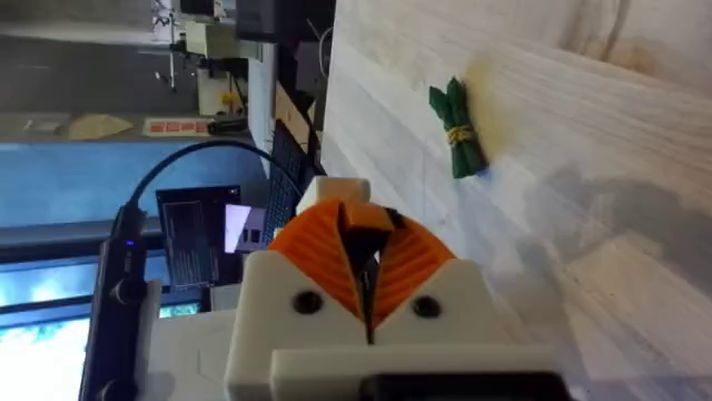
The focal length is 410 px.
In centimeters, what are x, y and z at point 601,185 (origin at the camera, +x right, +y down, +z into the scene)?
(15.7, -0.6, 26.6)

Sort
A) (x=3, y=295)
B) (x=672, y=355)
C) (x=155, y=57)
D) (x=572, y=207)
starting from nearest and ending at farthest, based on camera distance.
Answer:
(x=672, y=355)
(x=572, y=207)
(x=3, y=295)
(x=155, y=57)

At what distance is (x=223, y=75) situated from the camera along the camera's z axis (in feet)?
16.709

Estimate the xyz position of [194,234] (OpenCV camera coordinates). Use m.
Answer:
(-0.778, 0.187, 1.899)

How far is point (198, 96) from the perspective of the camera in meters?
4.955

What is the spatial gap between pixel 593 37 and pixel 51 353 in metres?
3.705

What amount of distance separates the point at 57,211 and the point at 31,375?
119.9cm

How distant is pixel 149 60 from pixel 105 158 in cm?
249.7

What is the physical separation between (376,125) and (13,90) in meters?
5.070

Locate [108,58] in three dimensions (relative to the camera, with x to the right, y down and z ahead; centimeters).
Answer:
(-275.5, -148.4, 443.3)

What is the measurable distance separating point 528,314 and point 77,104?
5.157 metres

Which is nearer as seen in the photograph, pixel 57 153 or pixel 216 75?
pixel 57 153

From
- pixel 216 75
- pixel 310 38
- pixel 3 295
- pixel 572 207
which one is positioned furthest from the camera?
pixel 216 75

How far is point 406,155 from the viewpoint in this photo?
518mm

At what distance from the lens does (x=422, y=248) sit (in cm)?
17.1

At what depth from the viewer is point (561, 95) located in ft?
0.956

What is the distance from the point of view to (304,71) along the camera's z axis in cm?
116.0

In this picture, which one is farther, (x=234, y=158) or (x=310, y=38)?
(x=234, y=158)

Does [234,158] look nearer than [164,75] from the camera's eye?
Yes

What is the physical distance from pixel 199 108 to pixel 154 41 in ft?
2.840

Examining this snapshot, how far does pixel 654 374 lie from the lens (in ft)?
0.786

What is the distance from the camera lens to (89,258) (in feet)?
9.072

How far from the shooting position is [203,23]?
2.156 m
